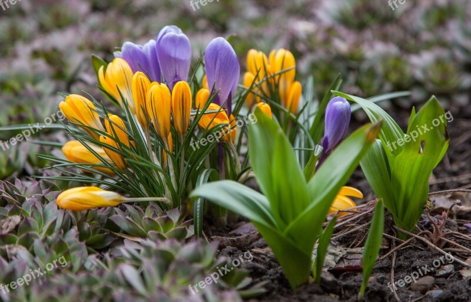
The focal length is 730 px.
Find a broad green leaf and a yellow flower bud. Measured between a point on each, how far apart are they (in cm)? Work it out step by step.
Broad green leaf: at (418, 161), depth ~ 44.2 cm
Yellow flower bud: at (88, 198), depth ~ 42.9 cm
Offset across the image ~ 19.8 cm
Depth offset = 44.2 - 42.9 = 1.3 cm
Distance = sqrt(offset across the image**2 + depth offset**2) = sqrt(19.8**2 + 1.3**2) = 19.8 cm
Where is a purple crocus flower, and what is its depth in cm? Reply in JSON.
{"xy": [222, 71], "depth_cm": 46.6}
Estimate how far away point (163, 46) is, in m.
0.462
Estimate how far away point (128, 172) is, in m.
0.473
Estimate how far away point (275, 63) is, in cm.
54.7
